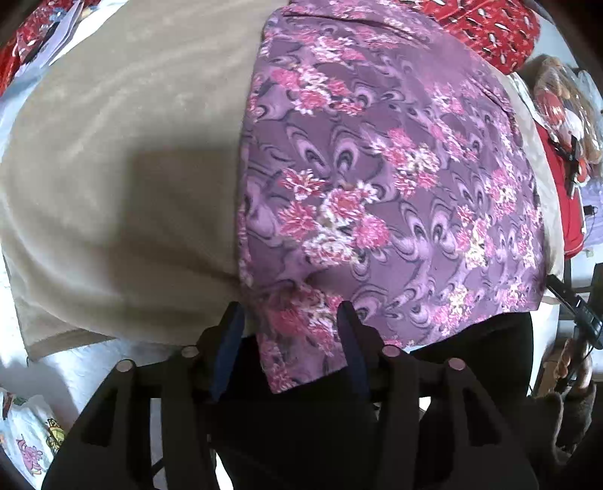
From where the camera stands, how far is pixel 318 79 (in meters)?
0.16

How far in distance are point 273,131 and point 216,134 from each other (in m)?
0.04

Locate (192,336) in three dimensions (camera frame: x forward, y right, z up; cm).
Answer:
(13.5, -6.5, -5.8)

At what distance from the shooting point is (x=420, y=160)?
17.2 centimetres

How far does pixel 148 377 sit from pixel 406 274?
0.17 metres

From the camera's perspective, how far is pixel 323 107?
0.16 meters

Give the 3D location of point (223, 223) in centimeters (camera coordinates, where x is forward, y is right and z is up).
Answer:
(14.5, -4.3, 1.6)

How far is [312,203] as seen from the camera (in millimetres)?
148

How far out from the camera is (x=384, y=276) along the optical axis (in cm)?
15.6

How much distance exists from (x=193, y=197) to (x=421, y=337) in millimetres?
208

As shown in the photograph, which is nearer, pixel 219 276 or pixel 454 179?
pixel 219 276

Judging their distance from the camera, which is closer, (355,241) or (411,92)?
(355,241)

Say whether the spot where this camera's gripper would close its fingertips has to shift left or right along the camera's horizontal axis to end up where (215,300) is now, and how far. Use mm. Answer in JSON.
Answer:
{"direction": "left", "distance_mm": 48}

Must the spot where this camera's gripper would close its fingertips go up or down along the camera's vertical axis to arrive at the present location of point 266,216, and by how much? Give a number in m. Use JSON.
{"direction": "up", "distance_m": 0.054}

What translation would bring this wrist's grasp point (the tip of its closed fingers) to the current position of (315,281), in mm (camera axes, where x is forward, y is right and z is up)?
(18, 16, 13)

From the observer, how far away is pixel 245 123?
15.2 cm

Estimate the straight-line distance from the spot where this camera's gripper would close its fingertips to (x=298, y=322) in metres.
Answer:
0.02

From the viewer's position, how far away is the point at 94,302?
0.388 ft

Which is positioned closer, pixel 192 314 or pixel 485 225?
pixel 192 314

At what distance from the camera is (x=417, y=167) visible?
0.17m

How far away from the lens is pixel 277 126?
0.15 meters

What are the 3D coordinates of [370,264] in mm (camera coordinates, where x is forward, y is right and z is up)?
(154, 55, -11)

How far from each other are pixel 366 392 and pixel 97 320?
0.17m

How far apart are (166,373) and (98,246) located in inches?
4.81

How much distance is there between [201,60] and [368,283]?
0.24 m
